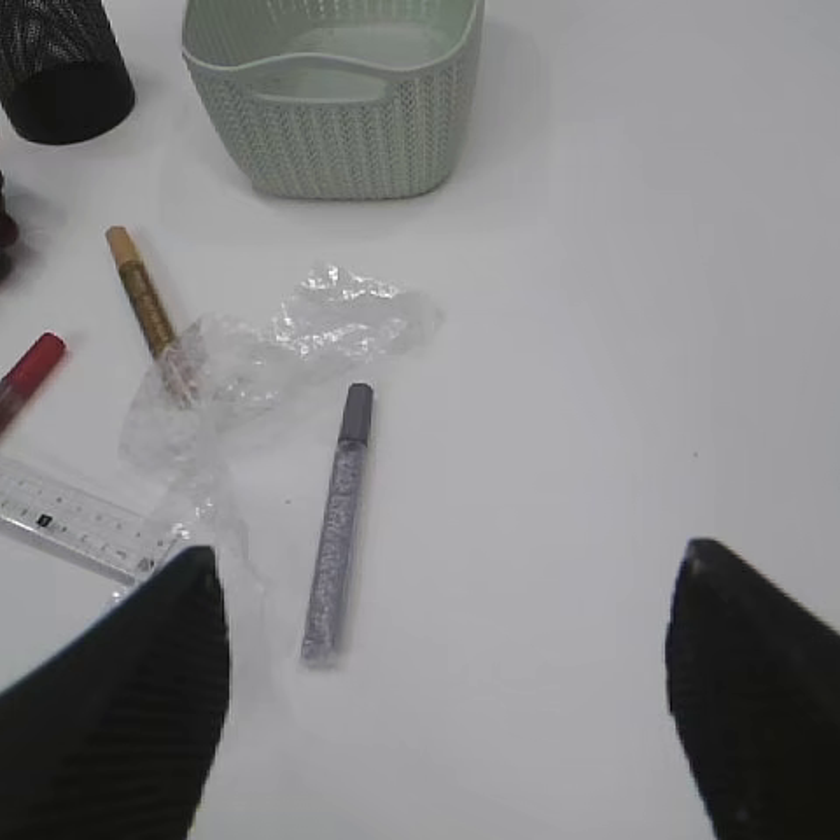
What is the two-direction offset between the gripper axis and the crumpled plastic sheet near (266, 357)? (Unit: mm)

left: 83 mm, down: 90 mm

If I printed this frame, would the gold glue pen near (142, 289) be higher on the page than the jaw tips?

yes

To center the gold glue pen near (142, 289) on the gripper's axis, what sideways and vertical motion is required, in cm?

left: 14.8 cm, down: 6.4 cm

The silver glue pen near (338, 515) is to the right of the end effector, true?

no

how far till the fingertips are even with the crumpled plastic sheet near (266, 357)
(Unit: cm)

29.8 cm

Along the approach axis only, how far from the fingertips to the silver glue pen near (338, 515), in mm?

206 mm

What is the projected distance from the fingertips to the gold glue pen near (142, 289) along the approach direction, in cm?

32.6 cm

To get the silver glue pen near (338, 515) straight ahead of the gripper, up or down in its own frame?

down

